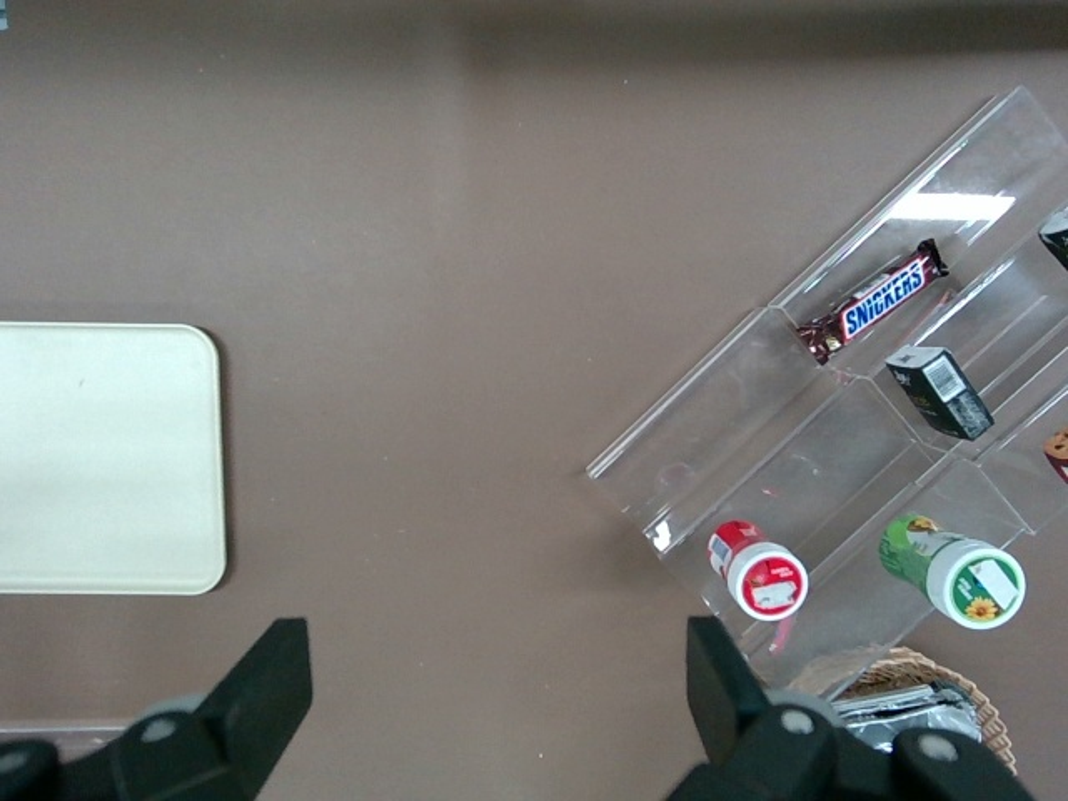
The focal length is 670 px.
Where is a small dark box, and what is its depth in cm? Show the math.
Position in the image: (938, 392)
Edges: (909, 346), (971, 439)
Apparent size = √((971 - 909)² + (439 - 346)²) = 112 px
True size ≈ 7.9 cm
Distance from the camera = focal length × true size / apparent size = 670 × 7.9 / 112 = 47.3 cm
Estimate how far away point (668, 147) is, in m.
0.597
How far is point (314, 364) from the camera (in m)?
0.614
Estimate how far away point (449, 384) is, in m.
0.615
